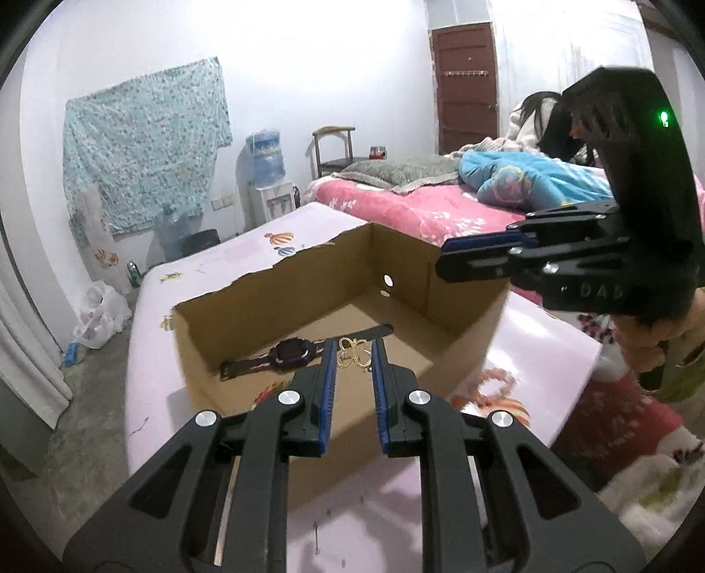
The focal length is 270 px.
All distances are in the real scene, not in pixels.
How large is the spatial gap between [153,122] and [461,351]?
6.910 ft

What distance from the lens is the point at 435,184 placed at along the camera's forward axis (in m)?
0.877

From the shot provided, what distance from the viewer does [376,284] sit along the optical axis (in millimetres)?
436

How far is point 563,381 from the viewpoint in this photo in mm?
238

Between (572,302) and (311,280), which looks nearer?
(572,302)

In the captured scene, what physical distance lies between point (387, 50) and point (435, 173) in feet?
7.328

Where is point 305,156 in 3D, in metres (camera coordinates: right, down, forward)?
(-0.408, -1.033, 2.058)

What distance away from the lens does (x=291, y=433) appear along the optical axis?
0.220ft

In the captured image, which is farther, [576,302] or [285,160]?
[285,160]

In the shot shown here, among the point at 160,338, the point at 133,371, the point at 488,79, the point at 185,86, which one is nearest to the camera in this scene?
the point at 133,371

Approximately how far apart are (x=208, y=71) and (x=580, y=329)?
2295 millimetres

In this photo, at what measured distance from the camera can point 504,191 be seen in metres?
0.619

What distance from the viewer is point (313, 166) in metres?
2.139

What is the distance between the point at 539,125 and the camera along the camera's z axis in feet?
3.002

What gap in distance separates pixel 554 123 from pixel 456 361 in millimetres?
1344

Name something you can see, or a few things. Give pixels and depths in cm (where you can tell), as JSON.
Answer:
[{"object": "water dispenser", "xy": [269, 176]}, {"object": "pink cover", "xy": [422, 206], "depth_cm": 65.8}, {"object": "orange bead bracelet", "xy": [493, 383]}, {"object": "chair", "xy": [333, 146], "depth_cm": 214.7}, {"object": "dark wristwatch", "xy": [292, 352], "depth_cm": 31.7}, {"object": "gold butterfly earring", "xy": [352, 355], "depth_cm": 32.6}]

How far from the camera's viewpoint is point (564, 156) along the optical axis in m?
0.918

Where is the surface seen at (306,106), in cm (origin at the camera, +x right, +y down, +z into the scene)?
(-39.6, -141.5, 185.3)
